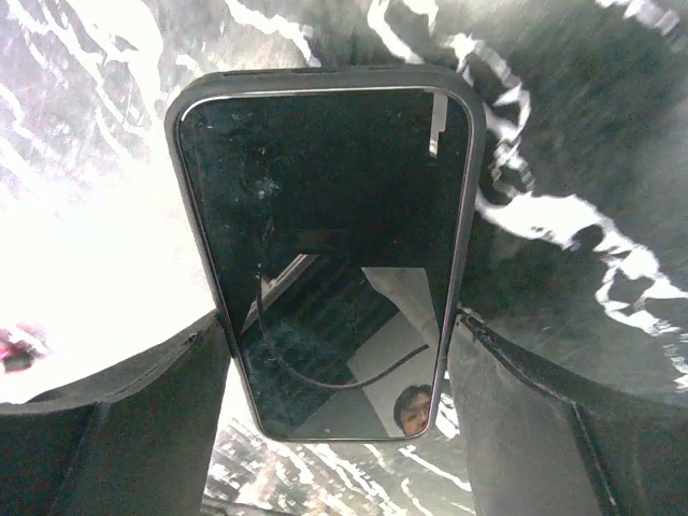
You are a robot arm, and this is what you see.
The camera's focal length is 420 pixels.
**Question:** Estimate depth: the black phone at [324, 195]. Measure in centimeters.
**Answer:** roughly 11.1 centimeters

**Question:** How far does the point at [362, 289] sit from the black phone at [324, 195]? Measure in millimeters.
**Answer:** roughly 34 millimeters

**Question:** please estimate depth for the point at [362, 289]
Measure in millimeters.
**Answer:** roughly 129 millimeters

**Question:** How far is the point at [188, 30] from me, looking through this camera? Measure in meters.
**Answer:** roughly 0.121 meters

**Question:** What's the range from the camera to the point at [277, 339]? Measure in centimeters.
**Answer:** roughly 14.2 centimeters

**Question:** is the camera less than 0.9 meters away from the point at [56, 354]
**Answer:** yep

